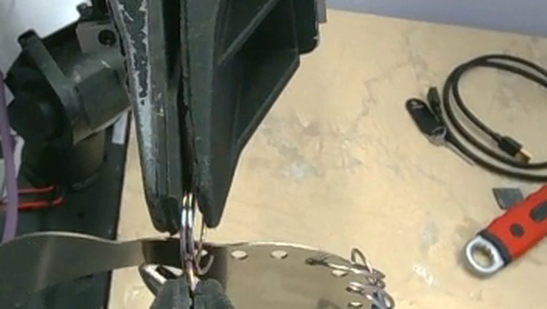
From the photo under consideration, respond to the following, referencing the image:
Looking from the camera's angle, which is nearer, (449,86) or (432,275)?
(432,275)

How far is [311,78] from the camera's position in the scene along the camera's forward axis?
67.9cm

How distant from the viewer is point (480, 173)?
64.5cm

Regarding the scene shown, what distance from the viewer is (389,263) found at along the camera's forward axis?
56.0 centimetres

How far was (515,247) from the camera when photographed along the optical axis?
578mm

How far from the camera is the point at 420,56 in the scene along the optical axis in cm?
73.4

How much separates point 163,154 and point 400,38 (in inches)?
24.87

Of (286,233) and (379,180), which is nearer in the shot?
(286,233)

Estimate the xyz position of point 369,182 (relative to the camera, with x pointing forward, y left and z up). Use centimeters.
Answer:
(60.9, -8.2, -2.5)

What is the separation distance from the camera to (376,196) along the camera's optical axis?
600 mm

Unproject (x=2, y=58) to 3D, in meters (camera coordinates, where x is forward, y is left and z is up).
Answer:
(0.433, 0.181, 0.064)

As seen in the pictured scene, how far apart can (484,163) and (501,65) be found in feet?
0.495

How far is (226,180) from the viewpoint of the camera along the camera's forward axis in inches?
6.14

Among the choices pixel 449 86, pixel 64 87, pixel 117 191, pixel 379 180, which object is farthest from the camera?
pixel 449 86

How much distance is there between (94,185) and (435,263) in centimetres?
28.5

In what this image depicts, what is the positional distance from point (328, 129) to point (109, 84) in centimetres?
25.5

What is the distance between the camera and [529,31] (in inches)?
32.67

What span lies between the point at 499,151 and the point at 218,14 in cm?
55.9

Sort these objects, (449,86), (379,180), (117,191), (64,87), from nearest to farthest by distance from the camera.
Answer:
(64,87) < (117,191) < (379,180) < (449,86)

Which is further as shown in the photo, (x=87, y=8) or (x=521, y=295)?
(x=521, y=295)

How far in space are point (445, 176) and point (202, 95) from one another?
513 mm

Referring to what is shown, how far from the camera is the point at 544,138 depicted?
69.2 centimetres

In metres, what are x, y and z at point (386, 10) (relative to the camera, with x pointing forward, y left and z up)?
(0.791, -0.127, 0.165)
